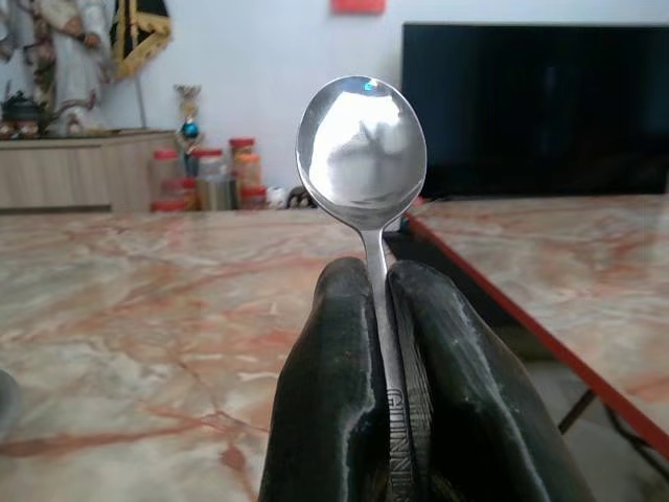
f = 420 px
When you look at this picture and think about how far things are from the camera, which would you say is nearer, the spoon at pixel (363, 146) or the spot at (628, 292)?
The spoon at pixel (363, 146)
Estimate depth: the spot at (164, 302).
18.7 inches
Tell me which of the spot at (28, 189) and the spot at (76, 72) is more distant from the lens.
The spot at (76, 72)
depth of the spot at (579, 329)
15.8 inches
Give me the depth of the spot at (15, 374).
13.3 inches
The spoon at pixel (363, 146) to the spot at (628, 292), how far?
19.6 inches
